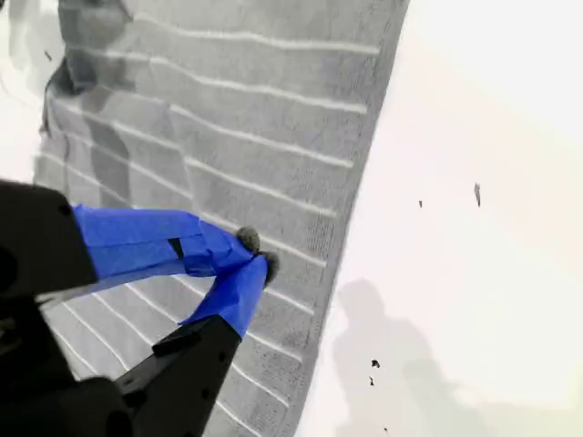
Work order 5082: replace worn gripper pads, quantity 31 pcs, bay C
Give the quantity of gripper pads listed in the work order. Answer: 31 pcs
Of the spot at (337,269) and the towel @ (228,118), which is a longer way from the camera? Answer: The towel @ (228,118)
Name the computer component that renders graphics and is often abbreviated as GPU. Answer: Graphics processing unit
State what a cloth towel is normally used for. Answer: It is normally used for drying or wiping things.
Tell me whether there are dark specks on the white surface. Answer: Yes, there are.
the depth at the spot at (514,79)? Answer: 155 millimetres
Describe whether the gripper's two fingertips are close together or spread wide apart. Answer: The fingertips are close together, nearly shut.
